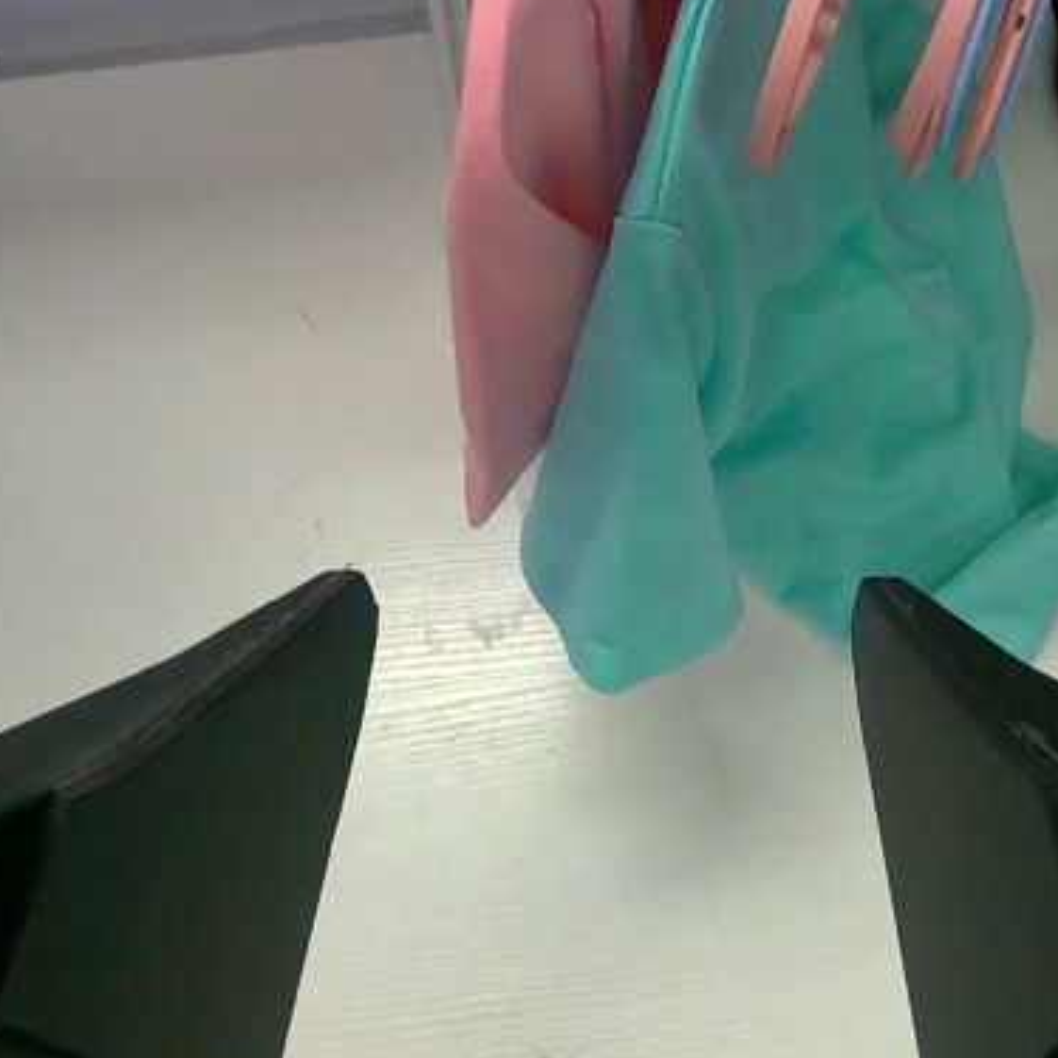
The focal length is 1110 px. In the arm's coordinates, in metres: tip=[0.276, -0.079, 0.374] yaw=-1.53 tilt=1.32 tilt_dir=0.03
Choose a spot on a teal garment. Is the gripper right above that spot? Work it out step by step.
Teal garment: pixel (793, 400)
Spot straight below the gripper: (624, 860)
Gap right in the picture ≈ 0.080 m
Gap up in the picture ≈ 0.208 m
Picture right, in the arm's axes = (cos(yaw), sin(yaw)) = (cos(-1.53), sin(-1.53)) = (0.041, -0.999)
Picture up, in the arm's axes = (-sin(yaw), cos(yaw)) = (0.999, 0.041)
Move = gap right × picture right + gap up × picture up = 0.080 × (0.041, -0.999) + 0.208 × (0.999, 0.041) = (0.211, -0.071) m
New position = tip + move = (0.276, -0.079) + (0.211, -0.071) = (0.487, -0.150) m
Distance to move = √(0.211² + (-0.071)²) = 0.223 m
Lined up (within 0.02 m)? 0.223 ≥ 0.02, so no
